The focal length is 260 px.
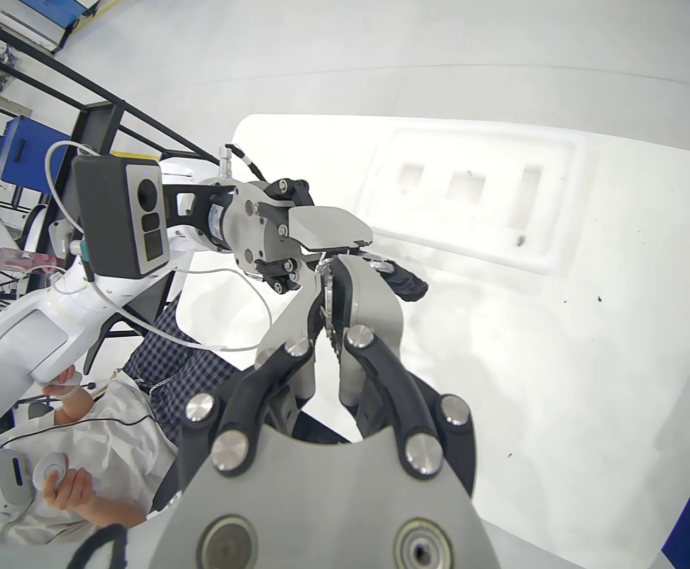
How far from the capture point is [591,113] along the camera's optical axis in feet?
2.750

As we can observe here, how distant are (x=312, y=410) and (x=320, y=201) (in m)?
0.417

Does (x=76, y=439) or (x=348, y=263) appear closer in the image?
(x=348, y=263)

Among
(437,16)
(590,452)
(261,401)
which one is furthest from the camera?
(437,16)

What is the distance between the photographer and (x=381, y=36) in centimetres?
125.6

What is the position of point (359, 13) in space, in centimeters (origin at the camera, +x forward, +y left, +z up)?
(133.5, -13.6, 142.7)

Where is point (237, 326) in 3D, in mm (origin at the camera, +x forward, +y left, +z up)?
(589, 227, -126)

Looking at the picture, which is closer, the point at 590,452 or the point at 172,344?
the point at 590,452

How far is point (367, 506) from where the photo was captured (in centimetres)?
4.7

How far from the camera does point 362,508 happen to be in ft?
0.153

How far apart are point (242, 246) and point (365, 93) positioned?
1.368m

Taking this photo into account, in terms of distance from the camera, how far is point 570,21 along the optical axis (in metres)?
0.891

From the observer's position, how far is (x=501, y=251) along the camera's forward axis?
366 mm

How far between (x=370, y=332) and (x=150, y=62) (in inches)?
136.49

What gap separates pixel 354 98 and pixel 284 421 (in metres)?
1.513

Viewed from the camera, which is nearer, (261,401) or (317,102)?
(261,401)

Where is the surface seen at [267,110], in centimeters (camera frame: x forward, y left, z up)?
(151.6, 41.2, 96.7)

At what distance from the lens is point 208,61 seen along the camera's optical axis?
185.4cm

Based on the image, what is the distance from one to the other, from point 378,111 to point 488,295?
3.747 feet

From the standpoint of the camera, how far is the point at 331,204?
1.734 ft

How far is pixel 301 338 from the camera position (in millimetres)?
89

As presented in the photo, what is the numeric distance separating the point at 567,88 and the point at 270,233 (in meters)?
1.337

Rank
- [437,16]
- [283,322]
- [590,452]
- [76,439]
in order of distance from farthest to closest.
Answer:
[437,16] > [76,439] > [590,452] > [283,322]
